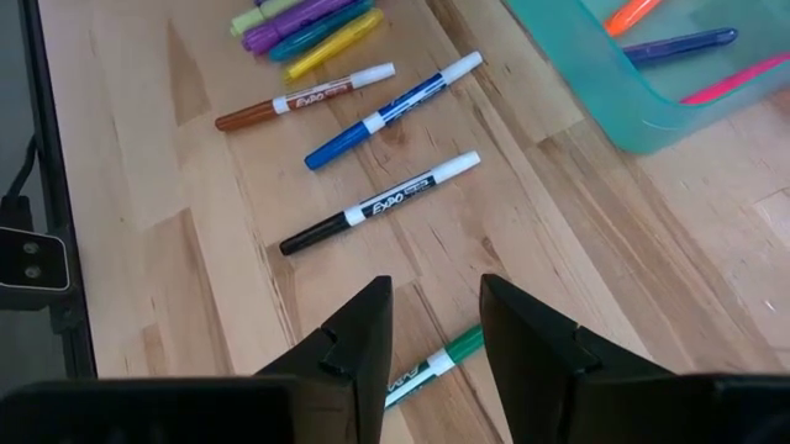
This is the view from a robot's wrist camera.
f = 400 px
<question>Which direction, right or left, gets the brown marker located at (303, 96) over to the green marker located at (432, 365)?
A. right
B. left</question>
<answer>A</answer>
<question>Is the blue marker located at (389, 112) located at a straight-line distance of at most 10 cm from the gripper's fingertips?
A. Yes
B. No</question>
<answer>B</answer>
<question>So in this frame, is the gripper off to the right or the left of the black marker located at (377, 204)?
A. right
B. left</question>
<answer>A</answer>
<question>Given the blue marker located at (389, 112), is the green marker located at (432, 365) down or up from it in the picture?
A. down
B. up</question>
<answer>A</answer>
<question>On screen, must the green marker located at (432, 365) move down or up to reach the black marker located at (377, 204)?
A. down
B. up</question>
<answer>B</answer>
